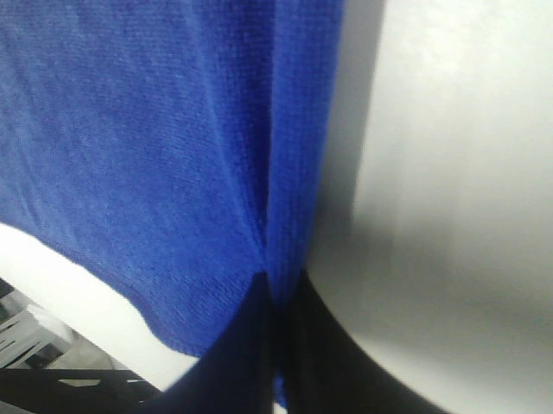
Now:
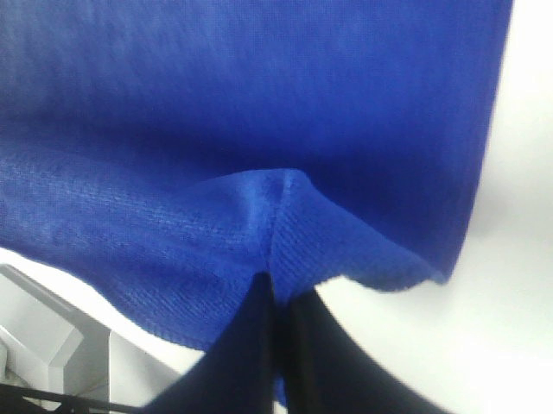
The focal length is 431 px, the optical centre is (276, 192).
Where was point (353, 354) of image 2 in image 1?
on the gripper
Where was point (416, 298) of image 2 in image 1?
[410, 369]
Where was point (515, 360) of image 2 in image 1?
out of view
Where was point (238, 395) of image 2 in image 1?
on the gripper
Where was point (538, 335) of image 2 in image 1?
out of view
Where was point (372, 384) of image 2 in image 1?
on the gripper
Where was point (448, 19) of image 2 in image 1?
out of view
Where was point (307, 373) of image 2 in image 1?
on the gripper
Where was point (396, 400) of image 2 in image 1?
on the gripper
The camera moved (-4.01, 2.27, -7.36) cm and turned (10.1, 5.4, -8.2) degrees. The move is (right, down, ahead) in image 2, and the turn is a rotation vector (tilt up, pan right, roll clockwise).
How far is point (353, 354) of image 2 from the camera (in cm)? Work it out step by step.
Match in image 1: it moves with the camera, so can't triangulate
Depth ≈ 7.8 cm
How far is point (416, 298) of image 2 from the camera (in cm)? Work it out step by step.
Match in image 1: (410, 369)
Lens distortion: small
Corrected for the turn = (410, 369) rotated by (-10.1, -5.4, 8.2) degrees = (343, 477)
Shift in y = 477 − 298 = 179 px
Pixels from centre = 477 − 192 = 285 px
Depth = (focal length × move down − pixels from centre × move ahead) / shift = (431 × 2.27 − 285 × (-7.36)) / 179 = (978.37 − (-2097.6)) / 179 = 3075.97 / 179 = 17.2 cm
